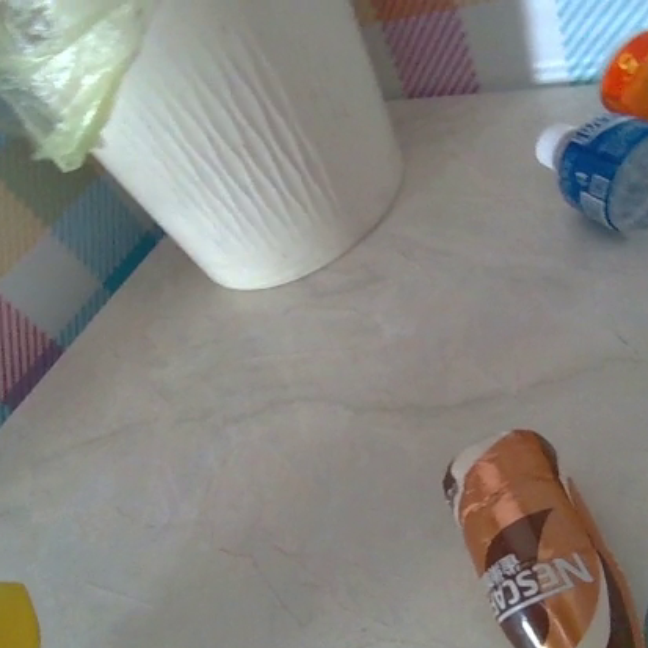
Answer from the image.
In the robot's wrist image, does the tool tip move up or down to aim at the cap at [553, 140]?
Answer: Looks like up.
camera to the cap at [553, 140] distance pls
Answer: Roughly 16.6 in from the viewpoint.
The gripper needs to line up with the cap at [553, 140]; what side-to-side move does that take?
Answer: Best guess: 5.9 in to the right.
